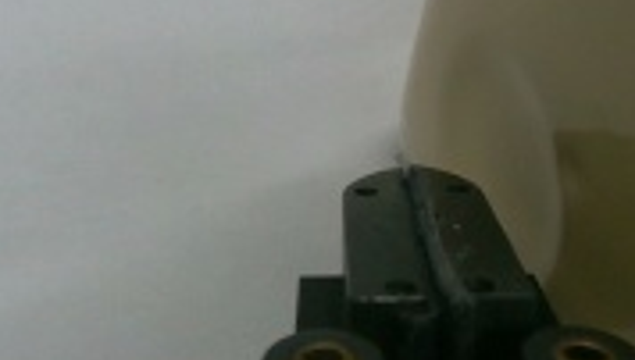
farther from camera: pixel (404,187) or pixel (37,272)? Tell me briefly. -> pixel (37,272)
Where along the depth axis is pixel (165,308), counting from the camera? A rough figure will do. Tell me briefly. -> Maybe 13 centimetres.
Checking: how far is pixel (262,240) from my camera right now? A rough figure will do. Tell me briefly. -> 14 centimetres or so.
How far off is pixel (415,23) from whoever took this picture? A rough figure will do. Tell me briefly. -> Approximately 17 centimetres.
How much is the distance from pixel (404,187) to pixel (262,240)? A rough figure will do. Tell me briefly. -> Roughly 4 centimetres in a straight line.
